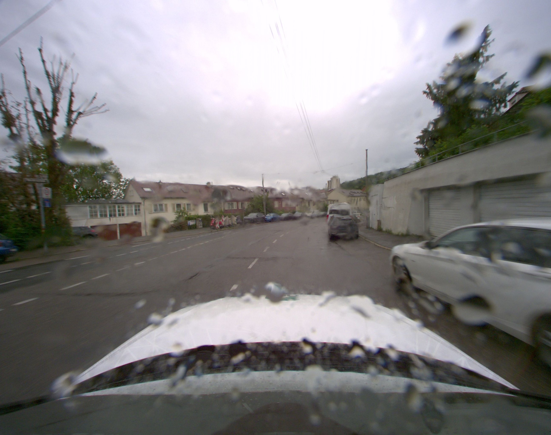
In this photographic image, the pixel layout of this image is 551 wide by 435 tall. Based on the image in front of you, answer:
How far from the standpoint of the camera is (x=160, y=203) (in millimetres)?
32912

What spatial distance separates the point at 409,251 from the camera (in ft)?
13.2

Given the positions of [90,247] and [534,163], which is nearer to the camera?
[534,163]

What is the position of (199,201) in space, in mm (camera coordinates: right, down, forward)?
(-14051, -2598, 36227)

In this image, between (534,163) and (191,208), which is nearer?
(534,163)

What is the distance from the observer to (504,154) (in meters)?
6.52

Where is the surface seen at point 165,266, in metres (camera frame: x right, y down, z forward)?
(-3.60, 1.58, 6.51)

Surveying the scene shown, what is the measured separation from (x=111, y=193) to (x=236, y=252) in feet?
127

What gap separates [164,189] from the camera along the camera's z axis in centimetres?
3553

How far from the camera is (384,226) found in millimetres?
16417

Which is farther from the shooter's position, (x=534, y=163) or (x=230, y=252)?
(x=230, y=252)

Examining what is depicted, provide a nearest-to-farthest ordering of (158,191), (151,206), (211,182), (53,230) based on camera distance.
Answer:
(53,230) → (151,206) → (158,191) → (211,182)

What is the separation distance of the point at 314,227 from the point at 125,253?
20.5 m

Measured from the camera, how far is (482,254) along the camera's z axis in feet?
8.62

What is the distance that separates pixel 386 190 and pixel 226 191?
3448 centimetres

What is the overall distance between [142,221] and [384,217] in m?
32.4

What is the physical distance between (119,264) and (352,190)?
80425 millimetres

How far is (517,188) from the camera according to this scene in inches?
265

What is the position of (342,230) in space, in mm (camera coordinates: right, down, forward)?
(3930, 904, 12806)

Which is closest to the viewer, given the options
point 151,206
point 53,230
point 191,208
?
point 53,230

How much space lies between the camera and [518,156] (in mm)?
6128

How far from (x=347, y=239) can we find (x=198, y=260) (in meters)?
9.08

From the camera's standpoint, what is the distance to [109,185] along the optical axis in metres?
33.4
